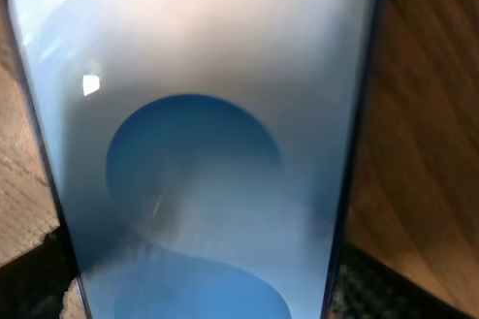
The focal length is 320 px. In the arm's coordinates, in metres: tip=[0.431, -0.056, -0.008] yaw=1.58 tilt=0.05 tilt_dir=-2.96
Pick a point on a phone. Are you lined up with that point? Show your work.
Phone: at (192, 68)
Spot straight below the gripper: (198, 256)
Offset right in the picture ≈ -0.001 m
Offset up in the picture ≈ 0.056 m
Picture right, in the arm's axes = (cos(yaw), sin(yaw)) = (cos(1.58), sin(1.58)) = (-0.009, 1.000)
Picture up, in the arm's axes = (-sin(yaw), cos(yaw)) = (-1.000, -0.009)
Move = offset right × picture right + offset up × picture up = -0.001 × (-0.009, 1.000) + 0.056 × (-1.000, -0.009) = (-0.056, -0.002) m
Target = tip + move = (0.431, -0.056) + (-0.056, -0.002) = (0.375, -0.058) m
Length of the move = √((-0.056)² + (-0.002)²) = 0.056 m
Lined up (within 0.02 m)? 0.056 ≥ 0.02, so no
